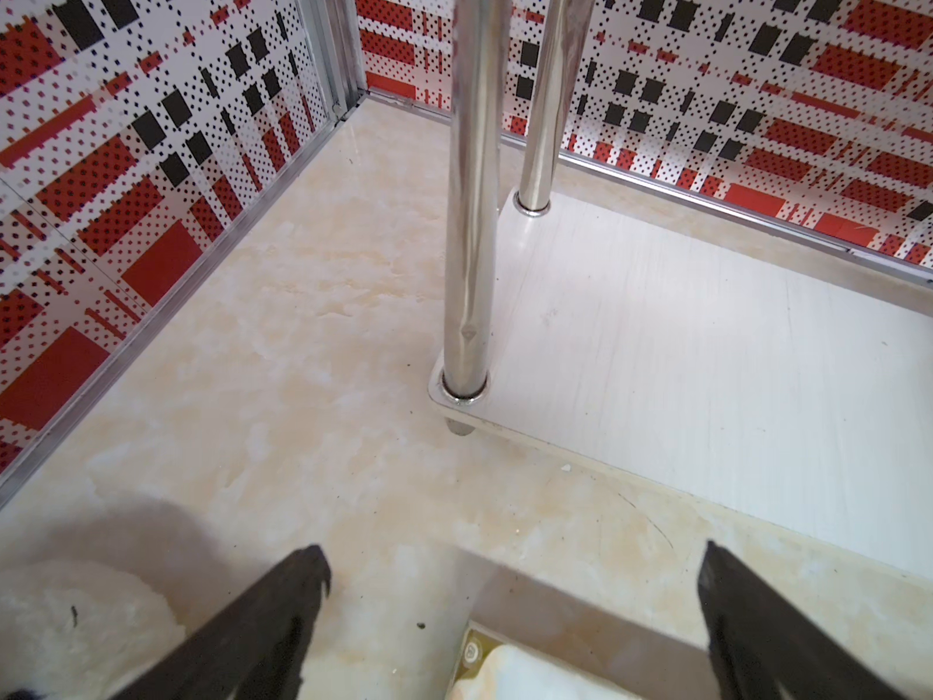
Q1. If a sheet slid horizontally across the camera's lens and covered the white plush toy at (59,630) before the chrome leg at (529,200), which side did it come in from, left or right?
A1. left

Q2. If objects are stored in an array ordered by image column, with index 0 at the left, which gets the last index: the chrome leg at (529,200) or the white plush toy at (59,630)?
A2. the chrome leg

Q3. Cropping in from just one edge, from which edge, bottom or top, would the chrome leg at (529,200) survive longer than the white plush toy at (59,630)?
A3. bottom

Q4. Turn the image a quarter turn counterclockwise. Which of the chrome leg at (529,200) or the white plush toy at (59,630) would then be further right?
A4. the white plush toy

